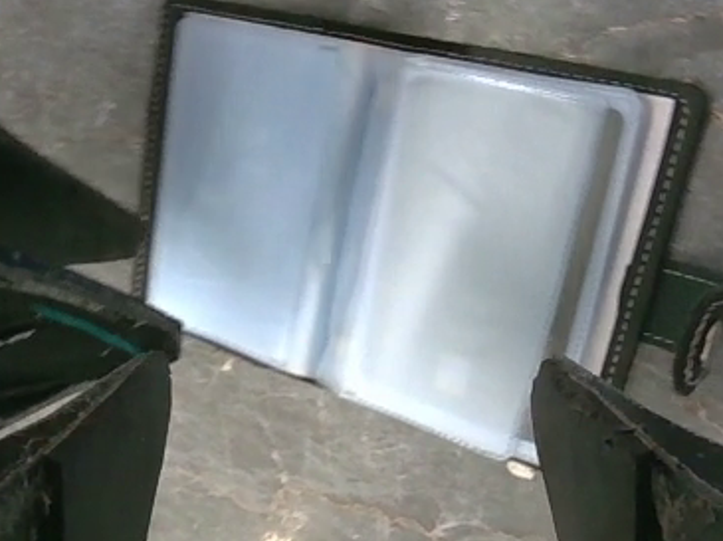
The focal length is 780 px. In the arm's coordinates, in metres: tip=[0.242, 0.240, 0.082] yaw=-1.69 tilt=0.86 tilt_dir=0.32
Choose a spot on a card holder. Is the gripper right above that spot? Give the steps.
Card holder: pixel (399, 218)
Going straight down, the gripper lands at: (454, 320)
Gap right in the image ≈ -0.016 m
Gap up in the image ≈ 0.026 m
Image right, in the arm's axes = (cos(yaw), sin(yaw)) = (cos(-1.69), sin(-1.69)) = (-0.119, -0.993)
Image up, in the arm's axes = (-sin(yaw), cos(yaw)) = (0.993, -0.119)
Move = gap right * image right + gap up * image up = -0.016 * (-0.119, -0.993) + 0.026 * (0.993, -0.119) = (0.028, 0.013) m
New position = tip + move = (0.242, 0.240) + (0.028, 0.013) = (0.270, 0.253) m
Distance to move = sqrt(0.028^2 + 0.013^2) = 0.031 m
Lined up (within 0.02 m)? 0.031 >= 0.02, so no
